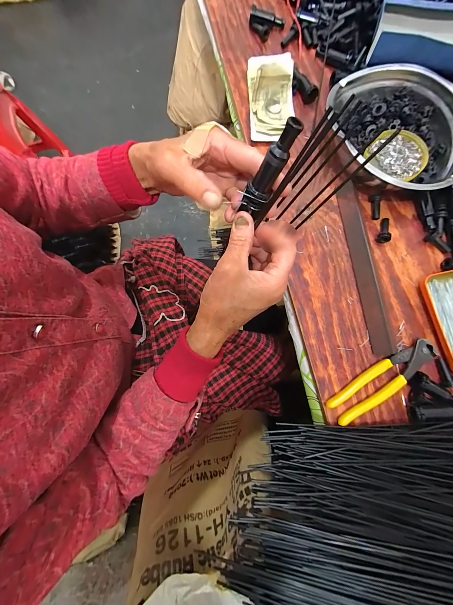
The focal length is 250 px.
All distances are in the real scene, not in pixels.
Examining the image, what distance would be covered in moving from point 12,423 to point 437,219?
1.822 feet

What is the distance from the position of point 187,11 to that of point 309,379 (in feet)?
3.68

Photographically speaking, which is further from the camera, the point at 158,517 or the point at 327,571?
the point at 158,517

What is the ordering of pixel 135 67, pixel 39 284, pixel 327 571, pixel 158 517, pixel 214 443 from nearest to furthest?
1. pixel 39 284
2. pixel 327 571
3. pixel 158 517
4. pixel 214 443
5. pixel 135 67

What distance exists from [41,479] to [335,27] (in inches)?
29.71

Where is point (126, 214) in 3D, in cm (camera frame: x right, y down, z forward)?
(-13.8, -12.2, 34.4)

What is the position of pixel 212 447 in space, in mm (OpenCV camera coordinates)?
(-45, 447, 767)

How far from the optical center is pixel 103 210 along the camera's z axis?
0.33m

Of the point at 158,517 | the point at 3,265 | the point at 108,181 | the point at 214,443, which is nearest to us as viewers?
the point at 3,265

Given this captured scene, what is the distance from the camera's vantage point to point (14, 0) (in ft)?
5.39

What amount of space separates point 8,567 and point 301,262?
410 millimetres

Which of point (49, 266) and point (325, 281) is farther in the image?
point (325, 281)

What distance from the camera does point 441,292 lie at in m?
0.37

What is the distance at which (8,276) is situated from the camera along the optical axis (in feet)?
0.61

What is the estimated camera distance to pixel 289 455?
23.55 inches

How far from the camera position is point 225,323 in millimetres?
234

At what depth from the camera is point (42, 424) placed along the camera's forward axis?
0.592ft

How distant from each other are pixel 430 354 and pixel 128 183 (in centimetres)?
44.8

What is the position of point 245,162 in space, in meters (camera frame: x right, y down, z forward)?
(0.018, -0.127, 0.226)

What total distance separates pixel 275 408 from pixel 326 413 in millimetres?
301

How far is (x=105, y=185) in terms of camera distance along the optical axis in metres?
0.29

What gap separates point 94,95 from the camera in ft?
5.30

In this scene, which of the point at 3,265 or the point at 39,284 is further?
the point at 39,284
